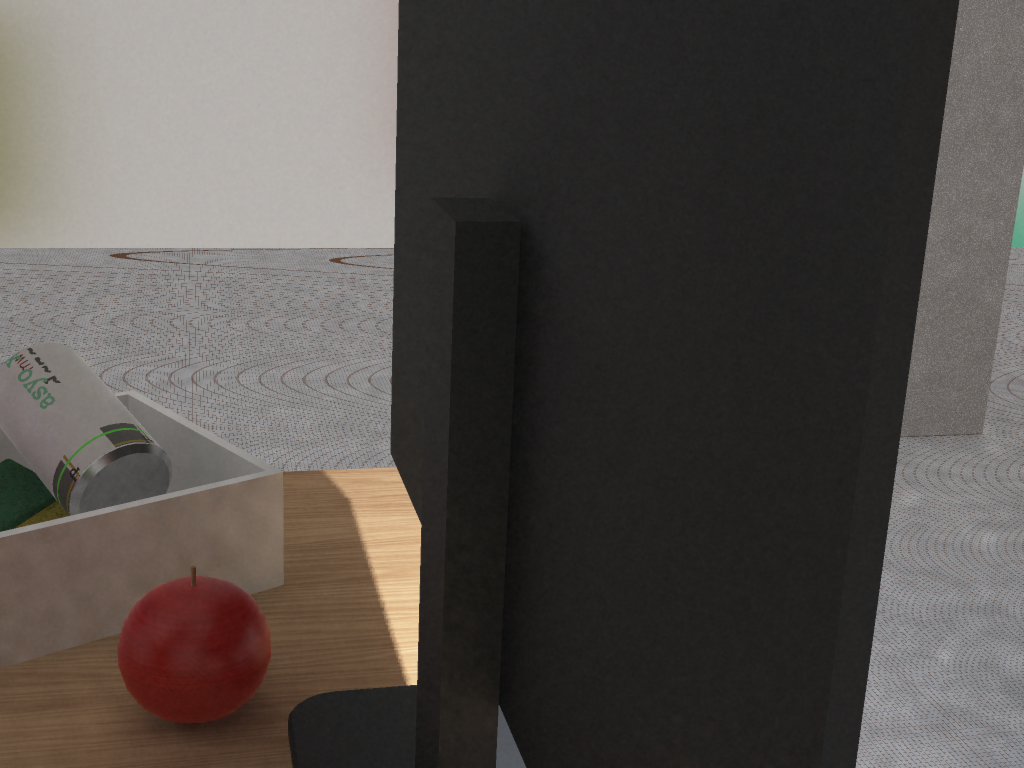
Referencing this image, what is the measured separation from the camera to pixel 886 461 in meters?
0.256

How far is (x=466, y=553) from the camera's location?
0.536 meters

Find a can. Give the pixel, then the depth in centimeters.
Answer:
(77,431), 78.2 centimeters

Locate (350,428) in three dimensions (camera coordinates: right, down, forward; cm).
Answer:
(-38.6, 10.6, 319.1)

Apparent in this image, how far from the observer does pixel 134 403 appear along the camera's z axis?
93.8 centimetres

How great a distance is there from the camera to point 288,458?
117.19 inches

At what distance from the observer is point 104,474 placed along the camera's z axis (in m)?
0.771

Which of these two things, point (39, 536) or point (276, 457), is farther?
point (276, 457)

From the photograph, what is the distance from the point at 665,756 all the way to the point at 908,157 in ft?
0.632

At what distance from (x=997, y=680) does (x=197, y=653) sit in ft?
5.909

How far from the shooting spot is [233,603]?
2.177ft

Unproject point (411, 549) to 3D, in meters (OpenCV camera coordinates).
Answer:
(-0.067, 0.111, 0.892)

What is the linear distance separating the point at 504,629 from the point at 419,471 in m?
0.210

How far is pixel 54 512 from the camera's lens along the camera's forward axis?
82.6 cm

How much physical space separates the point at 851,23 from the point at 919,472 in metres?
2.962

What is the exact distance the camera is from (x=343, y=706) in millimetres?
679

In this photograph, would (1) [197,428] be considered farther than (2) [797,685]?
Yes

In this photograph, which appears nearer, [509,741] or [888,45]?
[888,45]
